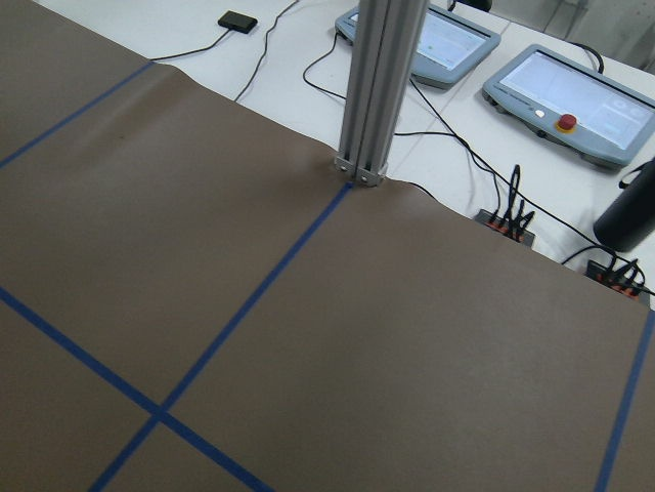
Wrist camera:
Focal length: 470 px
> Locate a metal post and estimate the distance from the camera (mm).
column 376, row 92, 520 mm
> what depth is the spot at column 298, row 28 at
No need to be exact.
971 mm
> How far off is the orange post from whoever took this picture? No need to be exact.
I don't see any orange post in this image.
